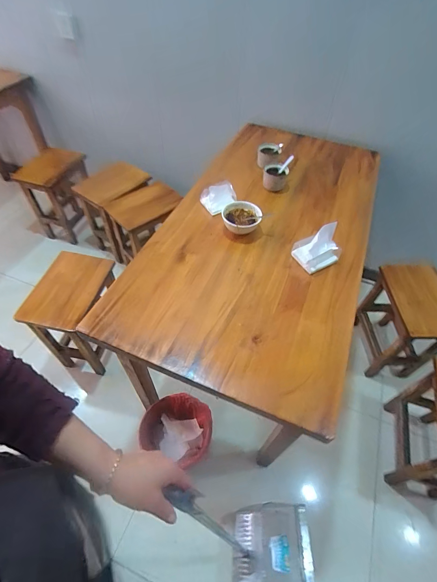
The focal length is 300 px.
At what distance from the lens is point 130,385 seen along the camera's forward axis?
137.7 centimetres

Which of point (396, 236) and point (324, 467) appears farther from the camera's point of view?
point (396, 236)

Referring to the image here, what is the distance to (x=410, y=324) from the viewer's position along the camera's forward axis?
112.4cm

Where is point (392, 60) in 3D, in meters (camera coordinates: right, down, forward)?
(0.599, -0.795, 1.051)

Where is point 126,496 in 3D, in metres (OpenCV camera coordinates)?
(-0.112, 0.251, 0.371)

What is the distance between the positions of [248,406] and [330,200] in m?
0.75

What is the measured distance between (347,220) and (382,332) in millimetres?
872

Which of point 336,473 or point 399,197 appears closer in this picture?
point 336,473

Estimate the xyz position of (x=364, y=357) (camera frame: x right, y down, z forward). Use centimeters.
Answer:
(72.7, 33.0, 151.2)

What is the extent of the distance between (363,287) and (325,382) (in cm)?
115.2

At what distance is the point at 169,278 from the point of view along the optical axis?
80.2 cm

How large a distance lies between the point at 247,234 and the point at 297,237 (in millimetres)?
153

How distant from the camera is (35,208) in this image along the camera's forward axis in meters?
1.74

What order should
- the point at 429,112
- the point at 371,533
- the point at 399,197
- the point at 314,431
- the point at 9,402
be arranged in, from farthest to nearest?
1. the point at 399,197
2. the point at 429,112
3. the point at 371,533
4. the point at 314,431
5. the point at 9,402

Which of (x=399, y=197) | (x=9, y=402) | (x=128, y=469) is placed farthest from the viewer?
(x=399, y=197)

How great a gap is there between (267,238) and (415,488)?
44.30 inches

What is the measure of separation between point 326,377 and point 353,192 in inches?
28.06

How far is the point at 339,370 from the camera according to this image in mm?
672

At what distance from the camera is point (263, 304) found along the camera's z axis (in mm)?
762

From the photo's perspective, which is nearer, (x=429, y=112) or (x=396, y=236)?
(x=429, y=112)

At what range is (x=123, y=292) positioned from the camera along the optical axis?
0.77 meters

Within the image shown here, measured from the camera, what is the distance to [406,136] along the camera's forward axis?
1329 millimetres

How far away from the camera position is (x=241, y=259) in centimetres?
84.9
